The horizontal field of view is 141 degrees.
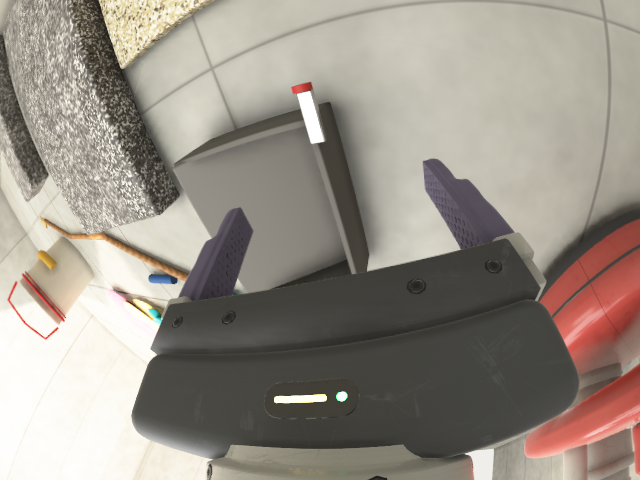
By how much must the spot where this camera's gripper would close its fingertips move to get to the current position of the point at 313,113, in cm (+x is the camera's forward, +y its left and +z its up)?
(8.1, 1.3, 9.7)

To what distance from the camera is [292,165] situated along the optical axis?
1.181ft

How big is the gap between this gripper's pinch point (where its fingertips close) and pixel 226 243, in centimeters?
6.5

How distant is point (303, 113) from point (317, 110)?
1.4 cm

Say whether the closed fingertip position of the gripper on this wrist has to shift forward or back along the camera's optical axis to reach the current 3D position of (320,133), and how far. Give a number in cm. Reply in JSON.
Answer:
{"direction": "forward", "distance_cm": 9.3}

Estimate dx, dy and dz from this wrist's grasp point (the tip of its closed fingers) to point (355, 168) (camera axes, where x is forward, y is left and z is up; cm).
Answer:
(22.7, -4.6, 8.2)

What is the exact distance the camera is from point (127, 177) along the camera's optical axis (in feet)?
1.305

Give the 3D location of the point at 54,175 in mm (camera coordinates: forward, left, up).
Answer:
(477, 804, 195)

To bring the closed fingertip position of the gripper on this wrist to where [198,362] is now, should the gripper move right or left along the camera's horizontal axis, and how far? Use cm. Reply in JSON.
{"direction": "left", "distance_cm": 3.8}

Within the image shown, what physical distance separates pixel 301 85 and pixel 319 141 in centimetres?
6.1

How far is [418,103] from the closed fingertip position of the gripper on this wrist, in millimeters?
240

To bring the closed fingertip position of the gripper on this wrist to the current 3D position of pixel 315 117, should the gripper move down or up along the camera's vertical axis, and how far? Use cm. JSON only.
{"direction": "up", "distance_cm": 9.3}

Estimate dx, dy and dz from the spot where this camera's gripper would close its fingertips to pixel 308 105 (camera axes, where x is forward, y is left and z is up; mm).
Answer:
(76, 18, 103)

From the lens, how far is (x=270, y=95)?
0.331 metres

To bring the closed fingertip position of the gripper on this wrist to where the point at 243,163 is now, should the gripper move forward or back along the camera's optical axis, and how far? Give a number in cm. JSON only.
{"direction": "forward", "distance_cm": 19.1}

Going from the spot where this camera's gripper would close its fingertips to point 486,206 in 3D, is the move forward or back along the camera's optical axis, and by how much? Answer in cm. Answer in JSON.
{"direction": "back", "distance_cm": 6.2}

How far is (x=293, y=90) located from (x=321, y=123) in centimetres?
4.4

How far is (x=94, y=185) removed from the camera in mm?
444

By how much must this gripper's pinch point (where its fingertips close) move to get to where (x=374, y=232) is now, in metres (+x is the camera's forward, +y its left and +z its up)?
(0.295, -0.088, -0.012)

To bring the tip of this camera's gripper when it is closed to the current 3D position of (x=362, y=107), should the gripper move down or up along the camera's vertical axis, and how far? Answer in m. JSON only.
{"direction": "up", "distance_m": 0.152}
